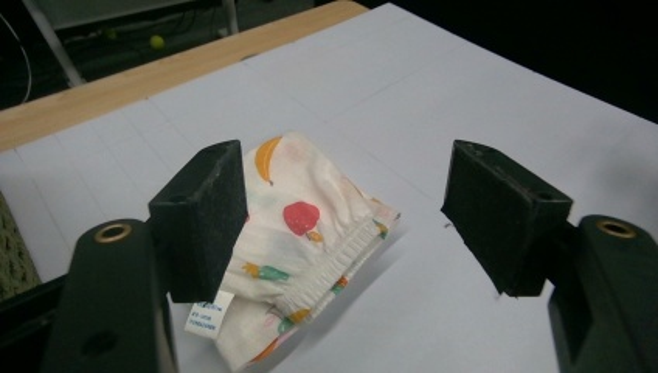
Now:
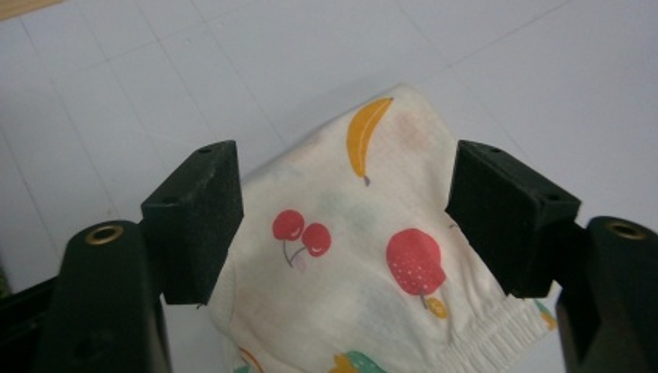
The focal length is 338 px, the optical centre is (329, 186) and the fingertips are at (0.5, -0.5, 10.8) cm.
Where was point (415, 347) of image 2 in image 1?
[302, 259]
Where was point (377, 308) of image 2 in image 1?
[279, 246]
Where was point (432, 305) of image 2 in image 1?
[312, 235]
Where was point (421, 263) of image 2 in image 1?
[305, 217]
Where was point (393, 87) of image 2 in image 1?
[283, 132]
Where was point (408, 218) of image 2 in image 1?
[298, 198]
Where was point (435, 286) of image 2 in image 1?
[313, 225]
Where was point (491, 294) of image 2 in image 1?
[349, 224]
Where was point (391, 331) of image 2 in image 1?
[288, 255]
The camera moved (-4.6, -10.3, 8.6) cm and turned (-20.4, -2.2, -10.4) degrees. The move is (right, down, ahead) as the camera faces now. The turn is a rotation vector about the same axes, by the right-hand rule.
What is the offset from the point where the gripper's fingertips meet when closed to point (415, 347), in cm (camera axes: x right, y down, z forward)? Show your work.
In image 1: (302, 259)
Lens distortion: small
With the camera's turn undone = (302, 259) rotated by (20.4, 2.2, 10.4) degrees = (314, 133)
Parallax in y = 133 - 347 = -214 px
Pixels from centre = 133 - 186 = -53 px
Depth = (focal length * move down - pixels from centre * move ahead) / parallax = (338 * (-10.3) - (-53) * 8.6) / (-214) = (-3481.4 - (-455.8)) / (-214) = -3025.6 / (-214) = 14.1 cm
Right of the camera = (x - centre x) * depth / focal length = (415 - 329) * 14.1 / 338 = 3.6 cm
Down from the camera = (y - centre y) * depth / focal length = (347 - 186) * 14.1 / 338 = 6.7 cm
Offset = (right, down, depth) - fingertips = (3.6, 6.7, 14.1) - (0.5, -0.5, 10.8) = (3.1, 7.2, 3.3) cm
Between the fingers? no
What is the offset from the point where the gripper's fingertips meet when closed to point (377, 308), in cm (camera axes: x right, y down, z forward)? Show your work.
In image 1: (279, 246)
Lens distortion: small
With the camera's turn undone = (279, 246) rotated by (20.4, 2.2, 10.4) degrees = (293, 116)
Parallax in y = 116 - 308 = -192 px
Pixels from centre = 116 - 186 = -70 px
Depth = (focal length * move down - pixels from centre * move ahead) / parallax = (338 * (-10.3) - (-70) * 8.6) / (-192) = (-3481.4 - (-602)) / (-192) = -2879.4 / (-192) = 15.0 cm
Right of the camera = (x - centre x) * depth / focal length = (377 - 329) * 15.0 / 338 = 2.1 cm
Down from the camera = (y - centre y) * depth / focal length = (308 - 186) * 15.0 / 338 = 5.4 cm
Offset = (right, down, depth) - fingertips = (2.1, 5.4, 15.0) - (0.5, -0.5, 10.8) = (1.6, 5.9, 4.2) cm
Between the fingers? no
